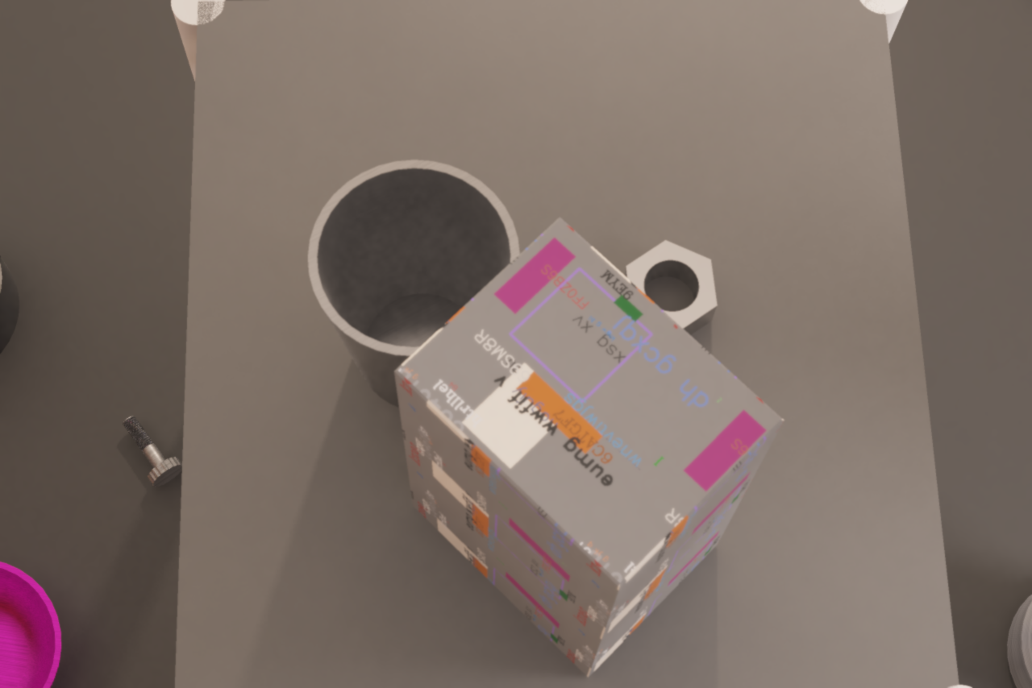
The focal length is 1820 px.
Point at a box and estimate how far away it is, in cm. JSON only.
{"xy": [576, 443], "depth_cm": 51.3}
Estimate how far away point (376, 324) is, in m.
0.69
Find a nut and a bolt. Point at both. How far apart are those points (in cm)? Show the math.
Nut: at (684, 271), depth ≈ 68.8 cm
Bolt: at (153, 454), depth ≈ 97.5 cm
Offset in the image plane ≈ 27.2 cm
Depth offset = 97.5 − 68.8 = 28.7 cm
Total distance = √(offset in the image plane² + depth offset²) = √(27.2² + 28.7²) = 39.5 cm
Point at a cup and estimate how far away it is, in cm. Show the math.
Location: (405, 259)
Edges: (338, 335), (467, 173)
Size in pixels = √((467 − 338)² + (335 − 173)²) = 207 px
True size ≈ 7.1 cm
Depth = focal length × true size / size in pixels = 1820 × 7.1 / 207 = 62.4 cm
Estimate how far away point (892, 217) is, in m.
0.71
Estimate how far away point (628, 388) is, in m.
0.52
